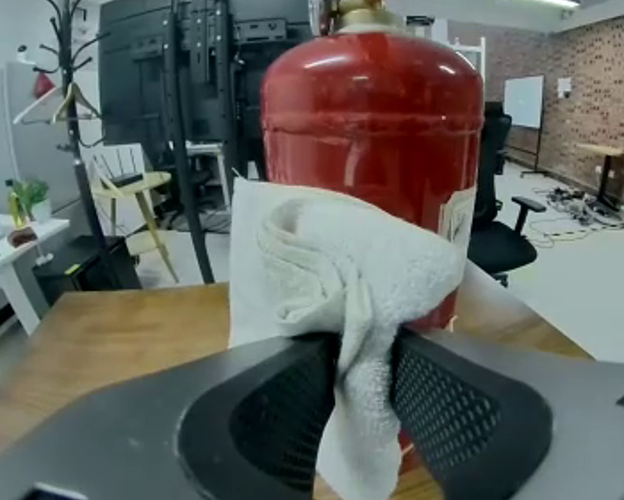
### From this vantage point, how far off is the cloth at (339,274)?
About 9.8 centimeters.

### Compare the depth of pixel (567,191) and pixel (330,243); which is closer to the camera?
Should be pixel (330,243).

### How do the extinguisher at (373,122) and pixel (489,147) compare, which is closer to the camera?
The extinguisher at (373,122), by the look of it.

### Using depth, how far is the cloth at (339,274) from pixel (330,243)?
Around 1.2 centimeters.

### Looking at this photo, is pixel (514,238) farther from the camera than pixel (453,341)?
yes

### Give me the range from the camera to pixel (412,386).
About 9.1 centimeters from the camera.

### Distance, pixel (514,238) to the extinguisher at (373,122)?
Around 145.9 centimeters.

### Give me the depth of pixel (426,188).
The depth is 10.0 centimeters.

